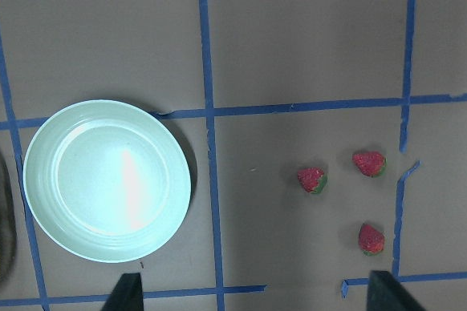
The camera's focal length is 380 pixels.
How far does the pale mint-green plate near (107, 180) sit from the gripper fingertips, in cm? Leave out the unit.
34.9
